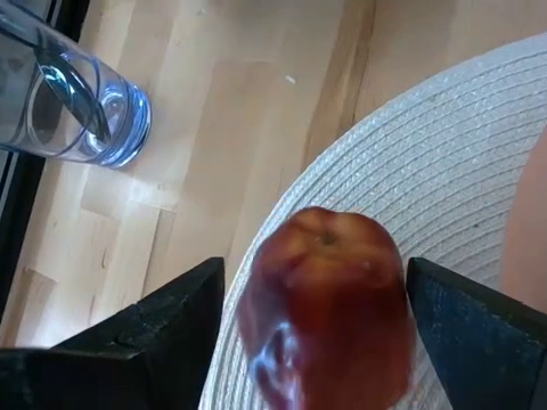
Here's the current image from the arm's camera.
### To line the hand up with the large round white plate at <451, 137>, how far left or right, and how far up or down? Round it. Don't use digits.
six centimetres to the right and three centimetres up

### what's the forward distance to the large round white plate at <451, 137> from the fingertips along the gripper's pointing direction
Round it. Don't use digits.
seven centimetres

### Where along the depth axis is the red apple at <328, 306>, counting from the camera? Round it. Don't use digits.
ten centimetres

